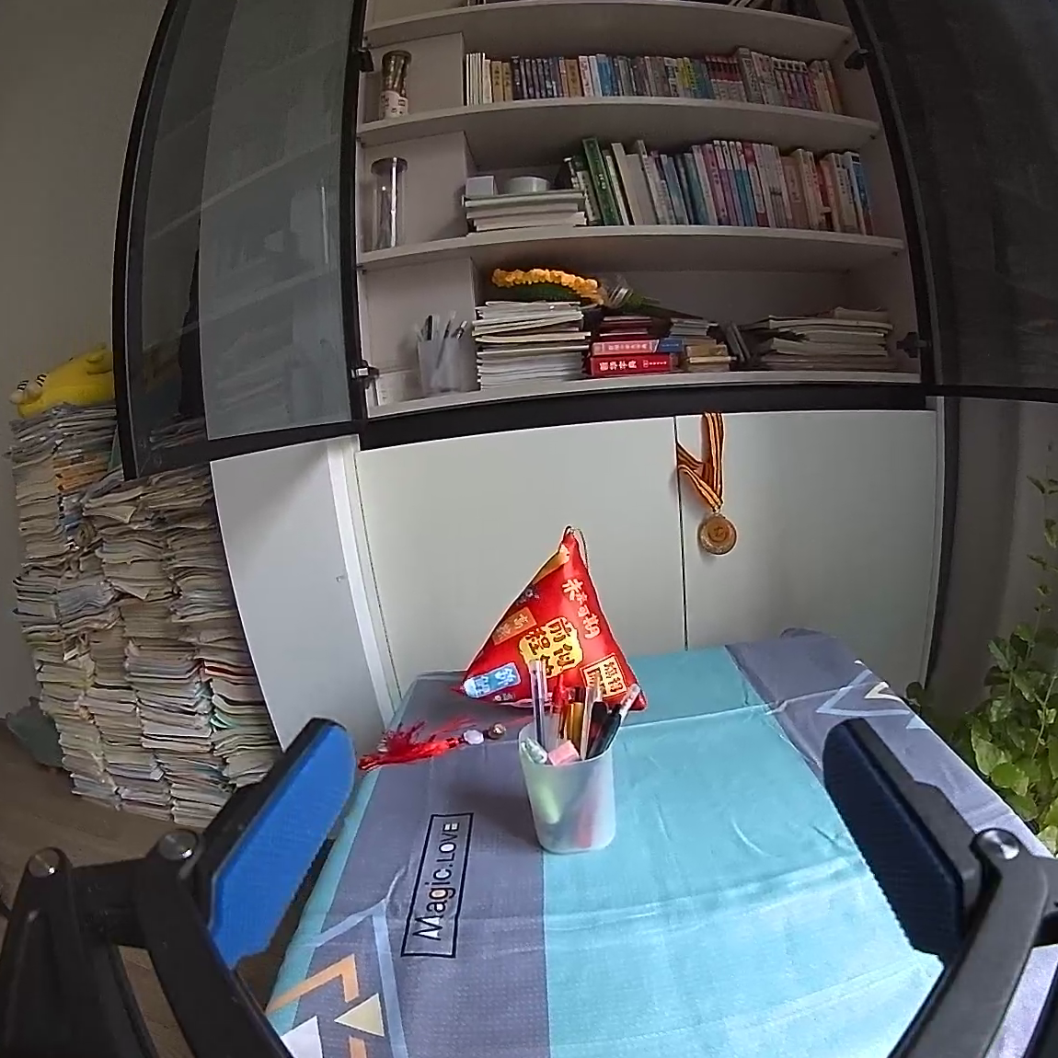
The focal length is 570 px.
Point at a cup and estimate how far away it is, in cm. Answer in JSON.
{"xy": [569, 798], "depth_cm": 39.4}
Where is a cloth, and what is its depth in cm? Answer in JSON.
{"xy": [702, 984], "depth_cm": 27.6}
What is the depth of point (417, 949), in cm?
30.8
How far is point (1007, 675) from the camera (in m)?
0.627
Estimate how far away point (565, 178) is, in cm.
92.3
